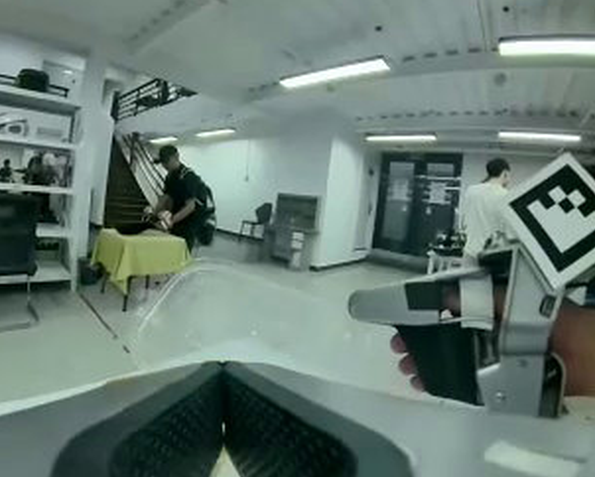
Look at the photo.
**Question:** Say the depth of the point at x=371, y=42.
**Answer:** About 2.92 m.

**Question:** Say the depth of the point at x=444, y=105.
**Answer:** About 4.49 m.

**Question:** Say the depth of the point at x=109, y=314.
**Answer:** About 2.15 m.

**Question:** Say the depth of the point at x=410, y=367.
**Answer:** About 0.23 m.

